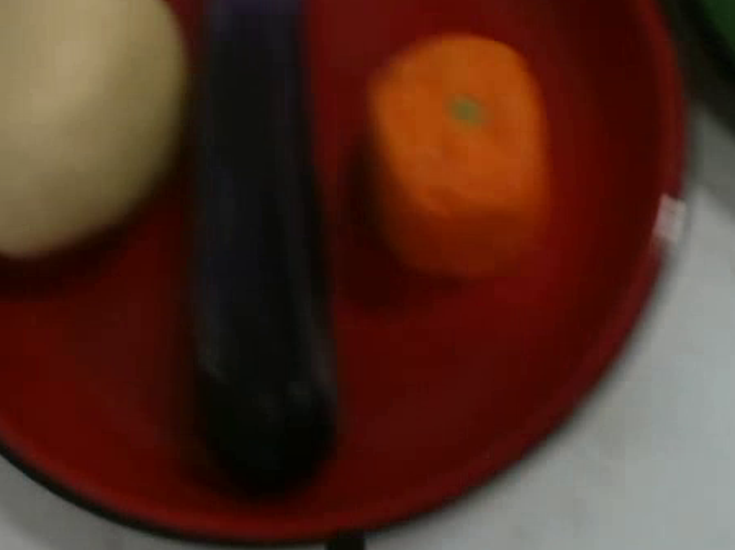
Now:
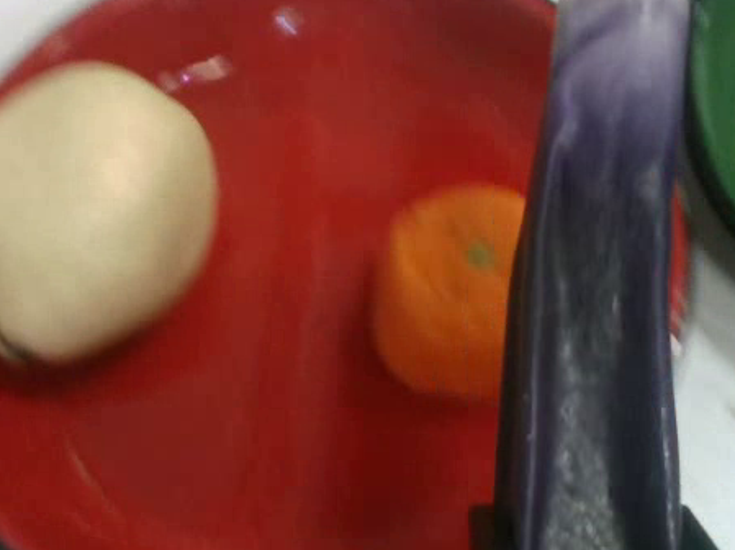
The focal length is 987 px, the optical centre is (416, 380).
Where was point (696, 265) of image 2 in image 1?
[698, 123]
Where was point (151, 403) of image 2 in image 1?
[139, 297]
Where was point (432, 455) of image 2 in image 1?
[430, 335]
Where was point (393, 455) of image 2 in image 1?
[390, 338]
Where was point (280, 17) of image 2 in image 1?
out of view
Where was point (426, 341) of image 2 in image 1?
[415, 211]
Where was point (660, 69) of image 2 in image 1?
out of view
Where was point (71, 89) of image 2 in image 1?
out of view
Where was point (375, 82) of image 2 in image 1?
out of view
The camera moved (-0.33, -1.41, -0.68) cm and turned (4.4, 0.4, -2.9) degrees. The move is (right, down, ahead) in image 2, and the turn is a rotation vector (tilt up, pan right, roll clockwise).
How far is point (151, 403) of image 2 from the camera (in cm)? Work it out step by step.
In image 1: (139, 297)
Lens distortion: small
Without the rotation = (139, 297) rotated by (-4.4, -0.4, 2.9) degrees = (135, 359)
Shift in y = 359 − 403 = -44 px
Pixels from centre = 359 − 380 = -21 px
Depth = (focal length × move down − pixels from centre × move ahead) ÷ shift = (987 × (-1.41) − (-21) × (-0.68)) ÷ (-44) = (-1391.67 − 14.28) ÷ (-44) = -1405.95 ÷ (-44) = 32.0 cm
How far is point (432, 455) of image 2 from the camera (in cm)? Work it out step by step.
In image 1: (430, 335)
Lens distortion: small
Without the rotation = (430, 335) rotated by (-4.4, -0.4, 2.9) degrees = (423, 411)
Shift in y = 411 − 455 = -44 px
Pixels from centre = 411 − 380 = 31 px
Depth = (focal length × move down − pixels from centre × move ahead) ÷ shift = (987 × (-1.41) − 31 × (-0.68)) ÷ (-44) = (-1391.67 − (-21.08)) ÷ (-44) = -1370.59 ÷ (-44) = 31.1 cm
